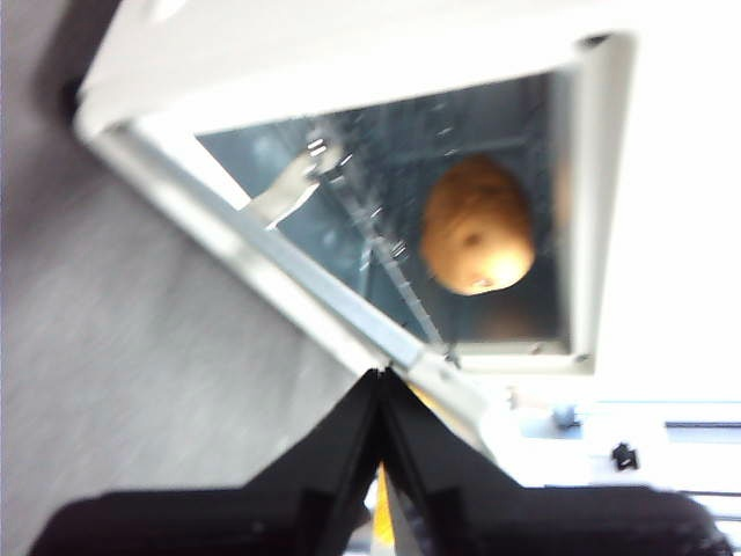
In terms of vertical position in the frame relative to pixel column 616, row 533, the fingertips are further up.
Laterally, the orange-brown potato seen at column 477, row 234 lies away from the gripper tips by 5 cm to the right.
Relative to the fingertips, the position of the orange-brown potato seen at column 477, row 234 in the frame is higher.
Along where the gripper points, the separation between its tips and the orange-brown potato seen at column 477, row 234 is 18 cm.
